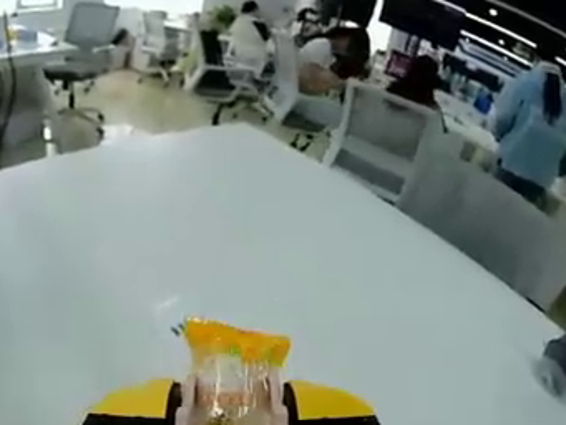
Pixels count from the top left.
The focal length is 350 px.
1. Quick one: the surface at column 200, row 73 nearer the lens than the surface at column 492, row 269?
no
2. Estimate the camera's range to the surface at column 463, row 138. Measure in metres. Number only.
2.10
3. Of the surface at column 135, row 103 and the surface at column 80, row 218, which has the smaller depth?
surface at column 80, row 218
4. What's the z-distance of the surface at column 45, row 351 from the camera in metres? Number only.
0.29
